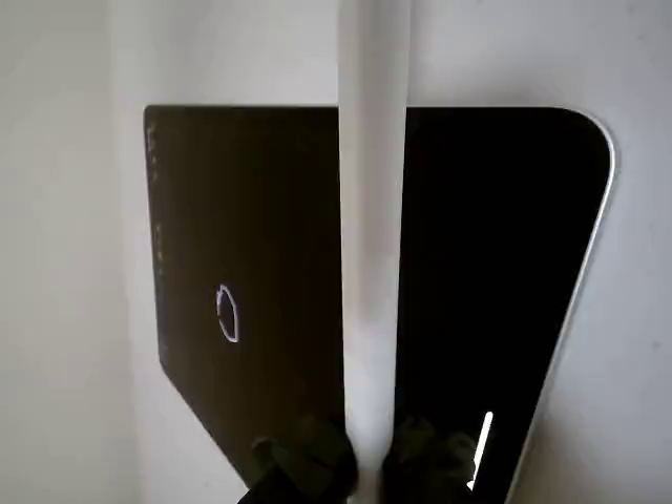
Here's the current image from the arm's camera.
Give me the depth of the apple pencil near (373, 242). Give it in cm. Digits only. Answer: 8.0
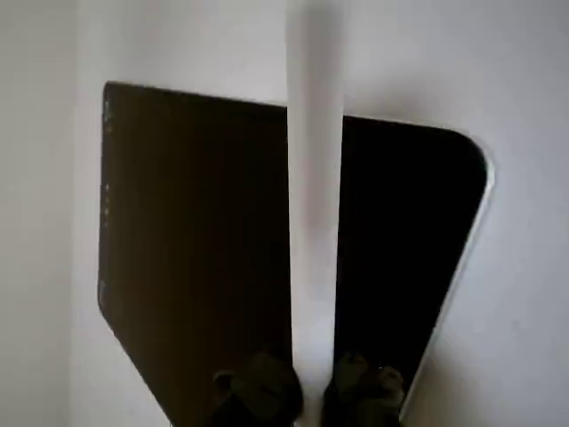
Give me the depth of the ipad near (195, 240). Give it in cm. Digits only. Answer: 17.0
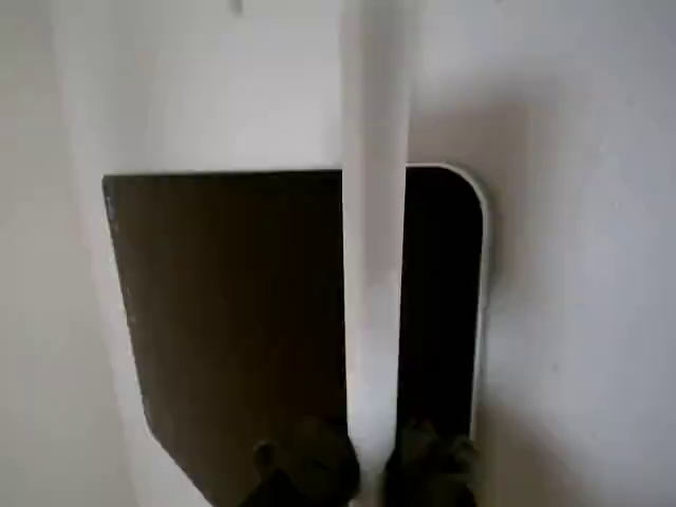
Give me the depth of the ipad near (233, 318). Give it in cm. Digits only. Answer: 16.7
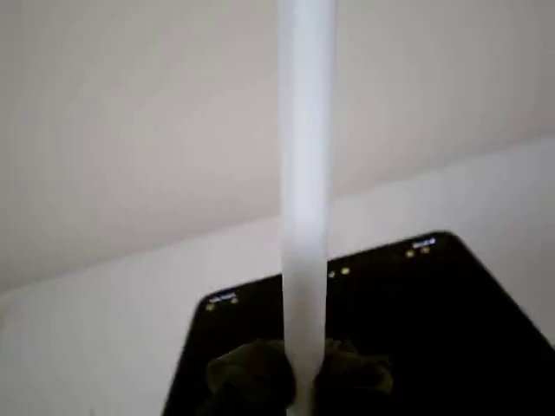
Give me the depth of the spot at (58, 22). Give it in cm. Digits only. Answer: 32.8
